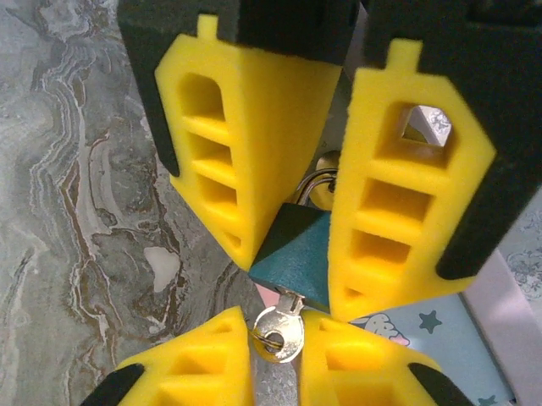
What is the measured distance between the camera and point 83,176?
14.5 cm

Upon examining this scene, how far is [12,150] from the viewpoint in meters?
0.128

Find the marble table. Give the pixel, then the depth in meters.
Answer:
(85, 211), 0.140 meters

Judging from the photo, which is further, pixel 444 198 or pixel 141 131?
pixel 141 131

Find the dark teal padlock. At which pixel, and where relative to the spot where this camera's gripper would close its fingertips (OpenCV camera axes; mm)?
[291, 252], offset (4, -22, -2)

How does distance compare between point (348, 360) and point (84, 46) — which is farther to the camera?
point (84, 46)

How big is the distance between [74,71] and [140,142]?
45 mm

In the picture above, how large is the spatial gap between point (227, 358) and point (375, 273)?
35 mm

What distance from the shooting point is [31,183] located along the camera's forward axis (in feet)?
0.423

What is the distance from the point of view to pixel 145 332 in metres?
0.140

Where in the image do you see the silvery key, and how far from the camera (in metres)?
(277,334), 0.087 metres

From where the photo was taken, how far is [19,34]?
0.147 m

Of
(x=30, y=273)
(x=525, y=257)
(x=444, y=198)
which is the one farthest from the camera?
(x=525, y=257)

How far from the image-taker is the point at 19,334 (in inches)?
4.31

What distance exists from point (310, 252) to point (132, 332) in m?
0.092

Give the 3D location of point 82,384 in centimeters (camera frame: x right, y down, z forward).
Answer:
(-6.8, 6.5, 11.7)

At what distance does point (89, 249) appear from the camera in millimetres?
136

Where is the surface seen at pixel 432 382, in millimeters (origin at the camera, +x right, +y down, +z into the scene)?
(28, 32, 57)

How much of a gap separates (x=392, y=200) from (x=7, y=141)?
14.4 centimetres

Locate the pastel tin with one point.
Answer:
(449, 338)

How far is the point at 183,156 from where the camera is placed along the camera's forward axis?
3.13 inches
